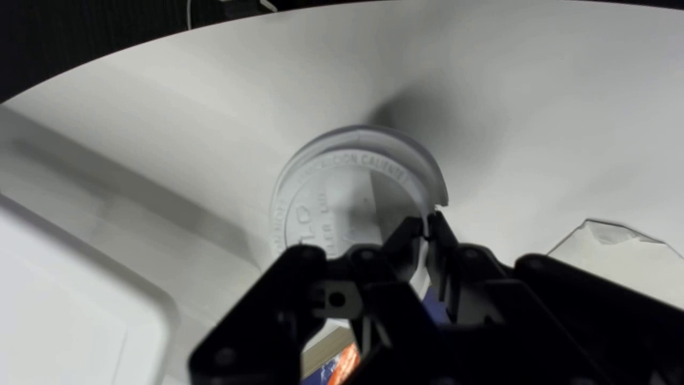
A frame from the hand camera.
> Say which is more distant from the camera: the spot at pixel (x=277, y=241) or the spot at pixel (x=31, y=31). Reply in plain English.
That would be the spot at pixel (x=31, y=31).
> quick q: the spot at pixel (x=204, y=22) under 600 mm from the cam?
No
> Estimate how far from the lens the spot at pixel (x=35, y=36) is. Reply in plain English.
I'd estimate 1152 mm.
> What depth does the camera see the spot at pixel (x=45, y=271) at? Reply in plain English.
Around 235 mm.
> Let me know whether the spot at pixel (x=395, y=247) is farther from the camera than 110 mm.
Yes
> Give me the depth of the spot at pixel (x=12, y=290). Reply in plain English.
I'd say 248 mm.
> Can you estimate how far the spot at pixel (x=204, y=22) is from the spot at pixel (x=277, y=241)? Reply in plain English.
1023 mm
